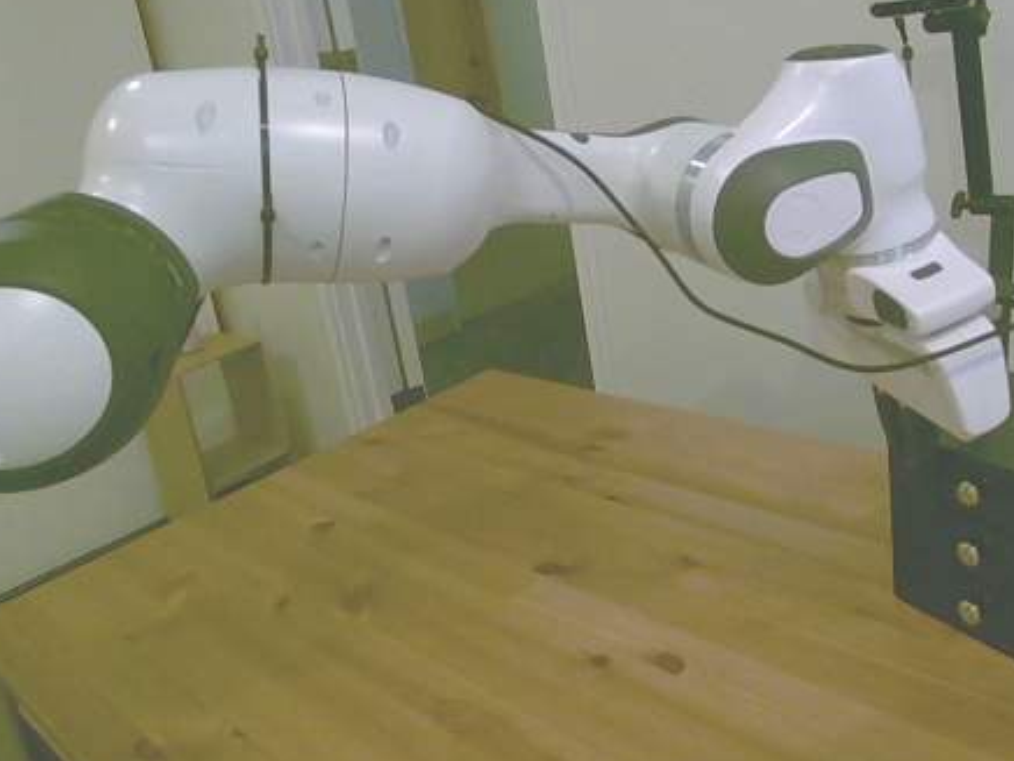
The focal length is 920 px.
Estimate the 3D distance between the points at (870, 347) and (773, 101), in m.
0.207
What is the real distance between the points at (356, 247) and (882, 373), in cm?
39.5
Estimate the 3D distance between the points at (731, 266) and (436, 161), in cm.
19.6
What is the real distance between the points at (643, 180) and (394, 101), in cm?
22.0
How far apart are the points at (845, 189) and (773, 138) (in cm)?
5.3
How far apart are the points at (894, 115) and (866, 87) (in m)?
0.027
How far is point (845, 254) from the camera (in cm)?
61.1
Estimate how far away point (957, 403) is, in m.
0.578
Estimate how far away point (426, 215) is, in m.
0.444
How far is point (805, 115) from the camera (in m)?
0.558
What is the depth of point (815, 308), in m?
0.732
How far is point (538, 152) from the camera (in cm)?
58.6
